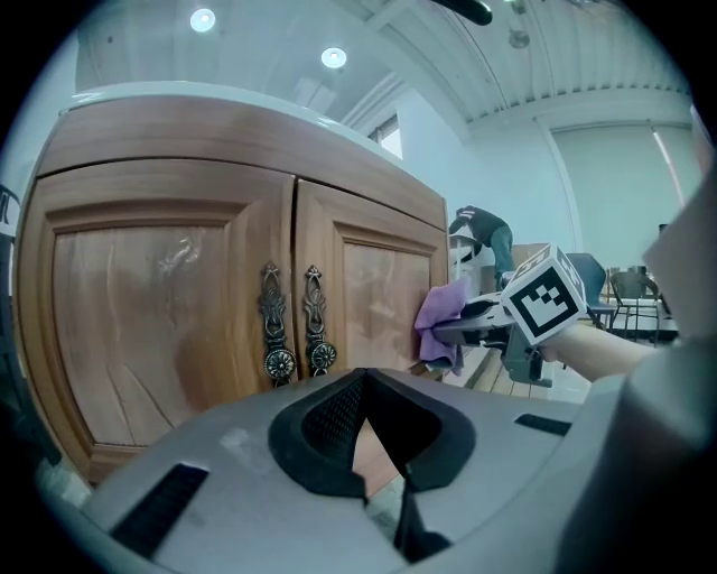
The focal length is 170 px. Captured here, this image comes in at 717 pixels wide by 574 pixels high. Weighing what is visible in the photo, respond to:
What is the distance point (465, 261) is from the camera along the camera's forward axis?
6.163ft

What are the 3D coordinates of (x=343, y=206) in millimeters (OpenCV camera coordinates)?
(-19, -79, 158)

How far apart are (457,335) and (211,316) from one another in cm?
26.3

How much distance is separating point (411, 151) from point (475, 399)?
3.65m

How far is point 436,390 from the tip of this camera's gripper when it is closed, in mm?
49

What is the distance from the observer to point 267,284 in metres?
0.12

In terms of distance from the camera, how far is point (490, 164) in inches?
65.01

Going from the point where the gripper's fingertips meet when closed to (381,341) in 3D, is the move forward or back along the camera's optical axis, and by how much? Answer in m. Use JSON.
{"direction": "forward", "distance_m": 0.096}

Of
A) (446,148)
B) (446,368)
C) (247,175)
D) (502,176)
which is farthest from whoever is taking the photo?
(446,148)

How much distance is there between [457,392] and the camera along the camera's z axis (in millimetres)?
64

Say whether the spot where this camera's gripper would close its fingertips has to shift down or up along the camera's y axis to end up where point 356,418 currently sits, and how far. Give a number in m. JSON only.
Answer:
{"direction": "down", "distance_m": 0.026}

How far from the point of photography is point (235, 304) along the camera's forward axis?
0.11 metres

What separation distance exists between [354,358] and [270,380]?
9.2 centimetres

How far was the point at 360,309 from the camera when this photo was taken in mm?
184

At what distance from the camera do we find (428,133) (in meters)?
2.25

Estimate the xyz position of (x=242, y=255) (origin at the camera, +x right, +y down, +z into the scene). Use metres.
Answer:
(-0.088, -0.023, 0.108)

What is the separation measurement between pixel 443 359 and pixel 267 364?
0.24 meters

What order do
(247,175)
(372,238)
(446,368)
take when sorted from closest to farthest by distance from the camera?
1. (247,175)
2. (372,238)
3. (446,368)

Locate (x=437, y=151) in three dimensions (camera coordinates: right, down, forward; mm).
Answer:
(1216, -2189, 2191)

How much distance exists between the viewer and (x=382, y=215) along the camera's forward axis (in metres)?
0.19

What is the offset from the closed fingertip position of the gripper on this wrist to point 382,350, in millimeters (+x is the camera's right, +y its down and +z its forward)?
(17, 29, 97)

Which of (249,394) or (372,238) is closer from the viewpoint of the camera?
(249,394)

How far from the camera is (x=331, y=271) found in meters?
0.15

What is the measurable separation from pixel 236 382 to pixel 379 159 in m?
0.28

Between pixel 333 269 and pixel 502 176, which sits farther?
pixel 502 176

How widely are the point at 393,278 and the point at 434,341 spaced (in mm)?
115

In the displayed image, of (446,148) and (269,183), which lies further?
(446,148)
